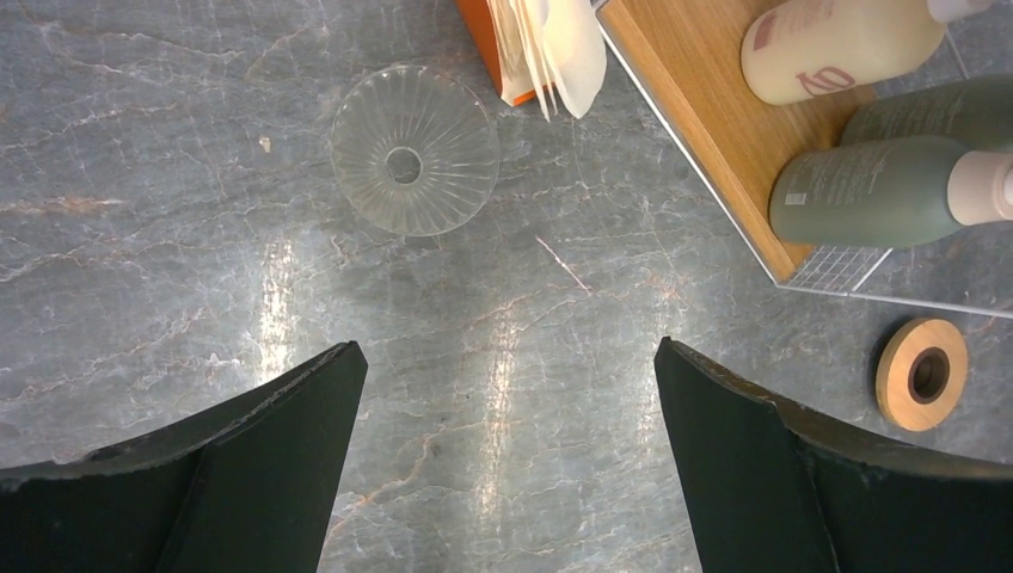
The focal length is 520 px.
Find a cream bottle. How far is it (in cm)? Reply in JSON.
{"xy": [824, 47], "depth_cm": 35.5}
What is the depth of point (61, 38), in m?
0.30
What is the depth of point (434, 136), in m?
0.34
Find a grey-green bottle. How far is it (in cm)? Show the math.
Pixel: (895, 191)
Endpoints: (891, 140), (891, 246)
Size in pixels = 246 - 140 = 106 px
Physical size ~ 7.7 cm
Distance from the camera = focal length * physical size / size in pixels = 520 * 7.7 / 106 = 37.8 cm
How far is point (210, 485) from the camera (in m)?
0.07
